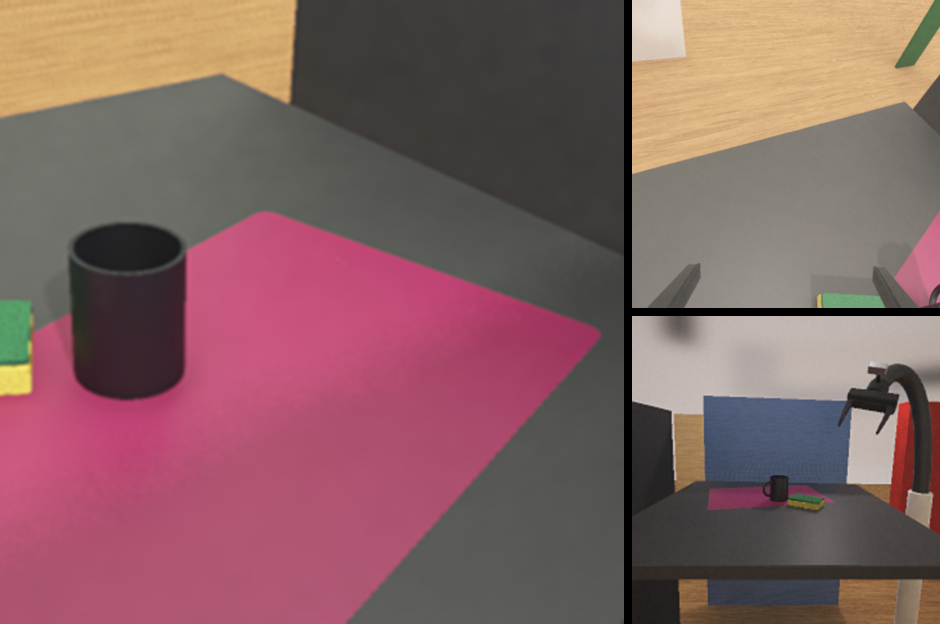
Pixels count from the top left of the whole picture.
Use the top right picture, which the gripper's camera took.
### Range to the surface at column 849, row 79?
2317 mm

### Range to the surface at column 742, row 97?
1889 mm

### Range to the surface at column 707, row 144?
1571 mm

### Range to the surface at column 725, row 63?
2093 mm

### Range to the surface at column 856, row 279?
427 mm

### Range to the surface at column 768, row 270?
409 mm

